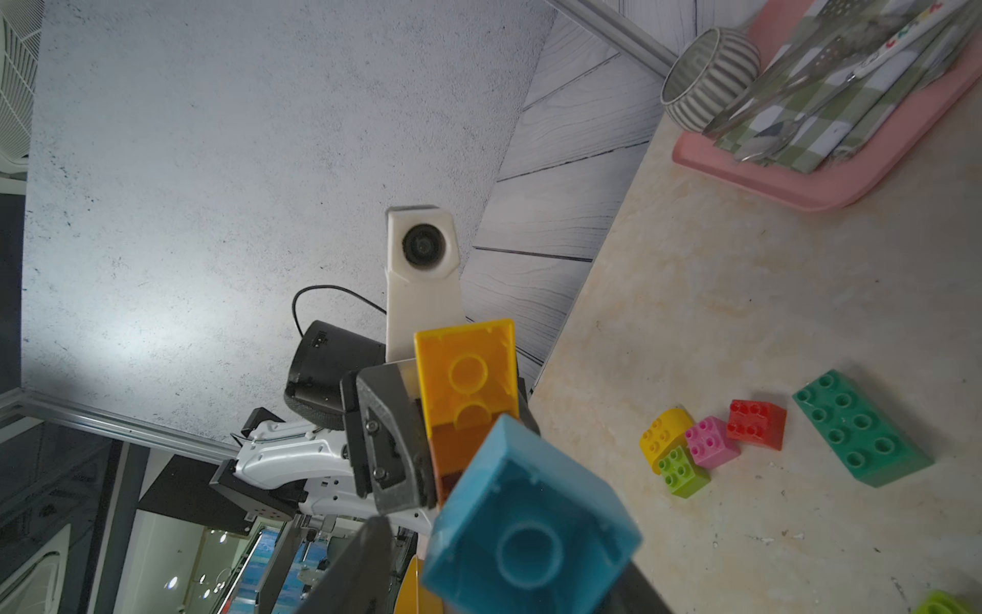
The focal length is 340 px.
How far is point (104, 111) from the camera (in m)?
0.61
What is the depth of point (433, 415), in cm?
11.2
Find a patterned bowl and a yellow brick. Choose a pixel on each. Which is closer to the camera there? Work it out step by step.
Patterned bowl: pixel (717, 67), depth ≈ 39.1 cm
Yellow brick: pixel (666, 433), depth ≈ 34.7 cm
Depths: 34.7 < 39.1
Answer: yellow brick
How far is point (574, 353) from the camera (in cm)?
60.7
